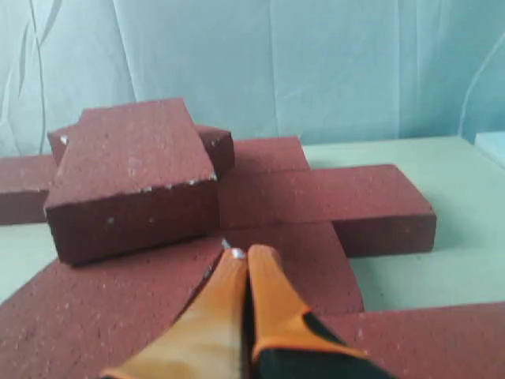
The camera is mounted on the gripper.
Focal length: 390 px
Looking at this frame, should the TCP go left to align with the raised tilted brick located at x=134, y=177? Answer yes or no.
Yes.
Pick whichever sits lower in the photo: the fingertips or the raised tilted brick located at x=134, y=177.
The fingertips.
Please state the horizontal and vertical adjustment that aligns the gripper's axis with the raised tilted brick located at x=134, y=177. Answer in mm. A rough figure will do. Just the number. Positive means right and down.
(-86, 35)
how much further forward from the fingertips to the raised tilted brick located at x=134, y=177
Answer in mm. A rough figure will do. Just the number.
177
